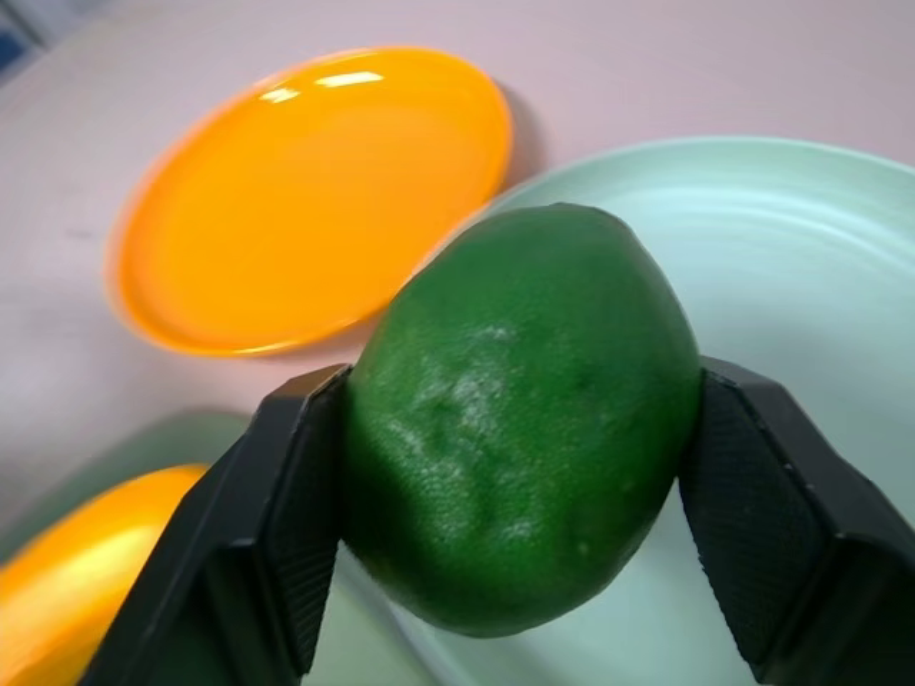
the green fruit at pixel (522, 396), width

Around 1.9 in

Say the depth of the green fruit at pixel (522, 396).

Around 2.9 in

